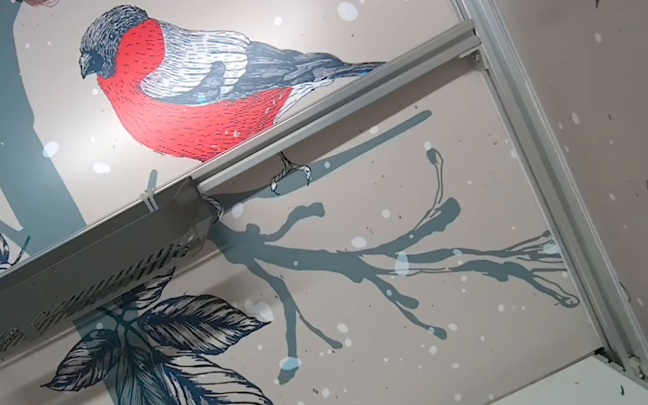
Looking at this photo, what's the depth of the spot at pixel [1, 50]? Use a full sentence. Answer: From the lens, the spot at pixel [1, 50] is about 649 mm away.
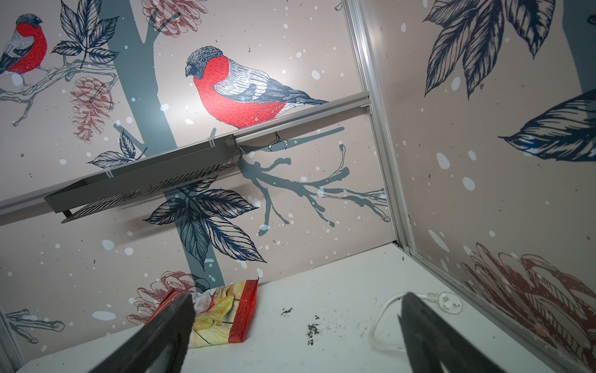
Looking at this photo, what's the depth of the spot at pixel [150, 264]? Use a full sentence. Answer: From the lens, the spot at pixel [150, 264] is about 632 mm away.
